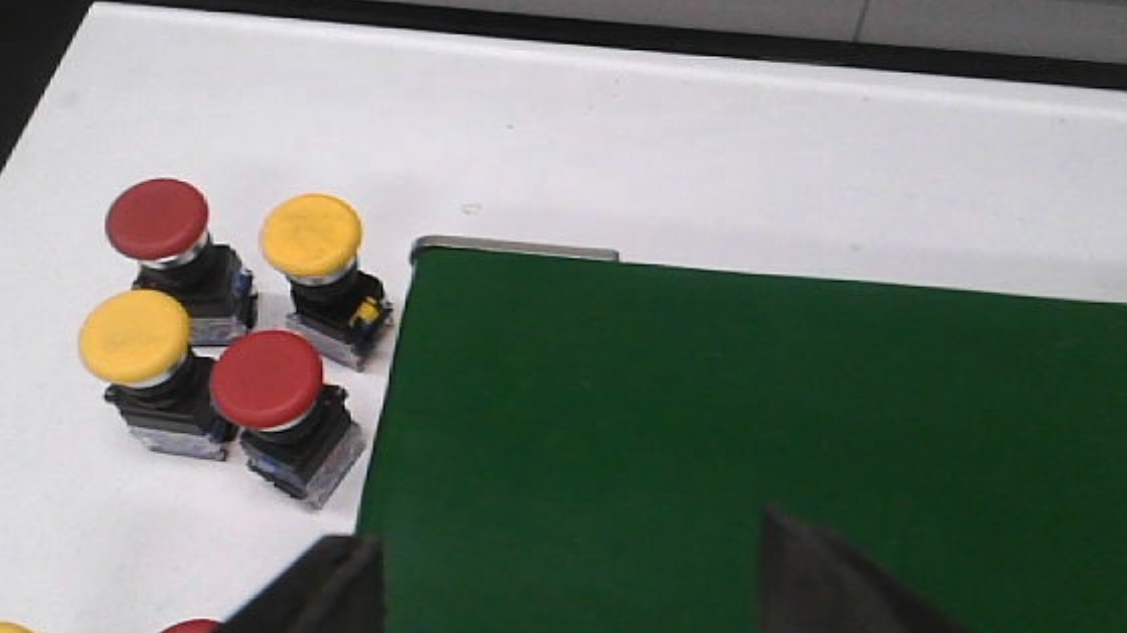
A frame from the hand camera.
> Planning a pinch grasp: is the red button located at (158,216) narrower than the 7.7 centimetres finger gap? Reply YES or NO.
YES
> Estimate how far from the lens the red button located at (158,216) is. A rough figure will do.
around 38 centimetres
